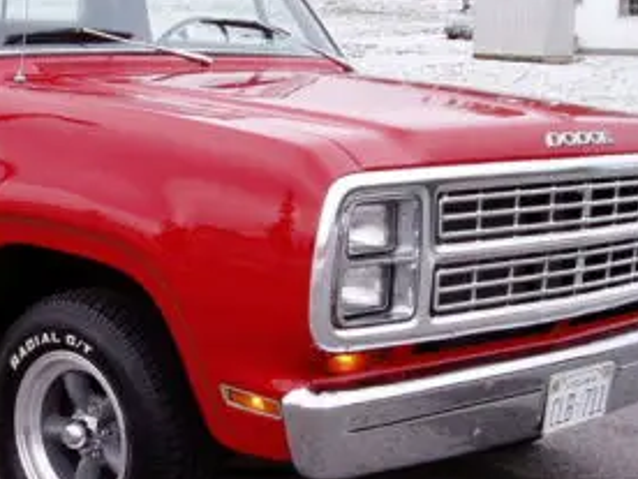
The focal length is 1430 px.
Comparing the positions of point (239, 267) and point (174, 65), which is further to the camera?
point (174, 65)

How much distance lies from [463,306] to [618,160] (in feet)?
2.30

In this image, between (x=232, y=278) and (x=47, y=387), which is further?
(x=47, y=387)

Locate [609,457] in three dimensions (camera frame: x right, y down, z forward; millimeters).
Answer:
(1013, 765, 5164)

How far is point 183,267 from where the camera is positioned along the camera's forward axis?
3432 millimetres

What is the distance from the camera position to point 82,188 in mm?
3642

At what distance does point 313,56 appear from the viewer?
5107mm

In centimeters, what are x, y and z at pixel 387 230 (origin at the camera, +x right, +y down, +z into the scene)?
(16, -2, 340)

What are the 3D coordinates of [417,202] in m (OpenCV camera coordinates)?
(0.23, -0.09, 3.42)

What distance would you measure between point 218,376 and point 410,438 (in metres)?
0.48

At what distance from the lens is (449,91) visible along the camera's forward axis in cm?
471

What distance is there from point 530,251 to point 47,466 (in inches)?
57.6

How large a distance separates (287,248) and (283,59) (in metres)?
1.83

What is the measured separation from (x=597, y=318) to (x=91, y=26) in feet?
6.01

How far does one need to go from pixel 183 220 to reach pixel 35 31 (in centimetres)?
133

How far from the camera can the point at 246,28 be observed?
5.04 metres

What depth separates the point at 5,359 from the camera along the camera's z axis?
3983 mm

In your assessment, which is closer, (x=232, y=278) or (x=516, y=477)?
(x=232, y=278)

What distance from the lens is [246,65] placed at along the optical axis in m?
4.78

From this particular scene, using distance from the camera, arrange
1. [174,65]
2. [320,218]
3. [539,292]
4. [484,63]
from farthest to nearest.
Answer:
[484,63]
[174,65]
[539,292]
[320,218]

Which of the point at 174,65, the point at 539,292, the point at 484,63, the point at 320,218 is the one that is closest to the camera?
the point at 320,218

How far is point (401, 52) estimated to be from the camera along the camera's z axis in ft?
101

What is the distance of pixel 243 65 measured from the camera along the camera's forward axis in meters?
4.77
